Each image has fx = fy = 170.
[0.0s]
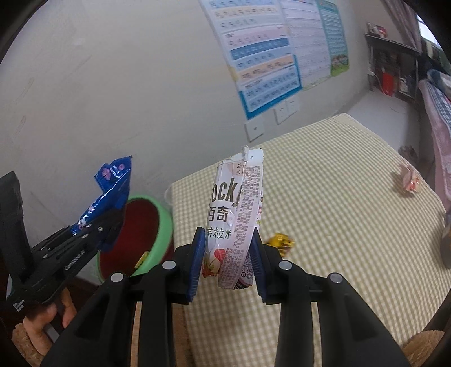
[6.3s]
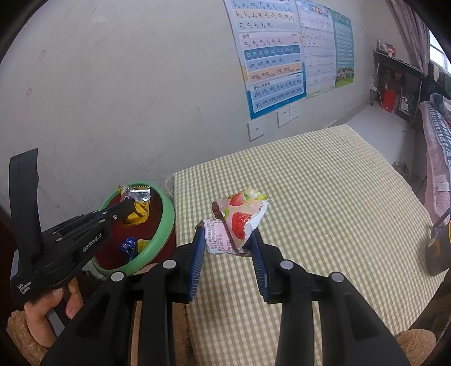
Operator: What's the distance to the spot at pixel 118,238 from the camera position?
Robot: 426 mm.
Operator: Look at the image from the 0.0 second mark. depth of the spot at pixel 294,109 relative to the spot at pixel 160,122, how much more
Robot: 291 mm.
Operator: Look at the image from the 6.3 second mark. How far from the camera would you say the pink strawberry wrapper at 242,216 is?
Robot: 117 mm.
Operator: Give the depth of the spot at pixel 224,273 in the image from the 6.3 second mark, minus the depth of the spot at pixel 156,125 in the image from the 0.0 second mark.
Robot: -220 mm.
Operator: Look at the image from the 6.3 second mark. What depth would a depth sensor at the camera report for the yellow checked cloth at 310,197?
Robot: 308 mm.
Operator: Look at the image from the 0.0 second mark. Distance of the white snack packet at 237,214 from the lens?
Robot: 107 mm.
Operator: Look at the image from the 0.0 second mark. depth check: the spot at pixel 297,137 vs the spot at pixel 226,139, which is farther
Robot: The spot at pixel 226,139.
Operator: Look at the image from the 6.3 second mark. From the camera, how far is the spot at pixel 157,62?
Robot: 356 mm.
